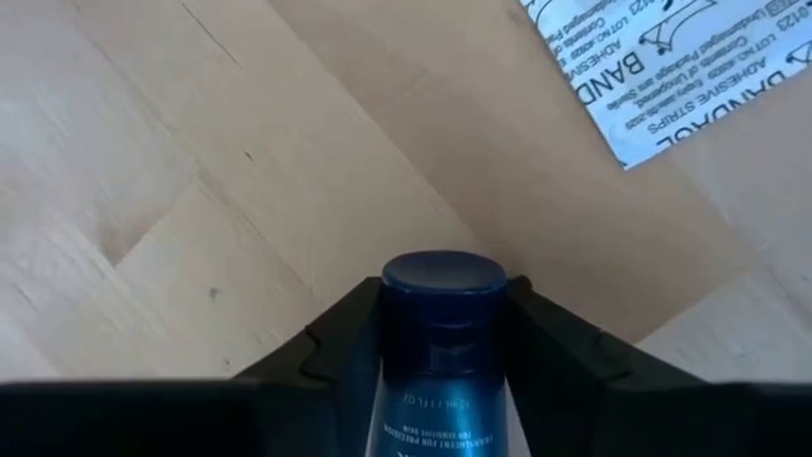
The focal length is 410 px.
> how much distance between gripper fingers and the dark blue tube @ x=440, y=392
A. 6.0 centimeters
B. 12.8 centimeters
C. 2.8 centimeters
C
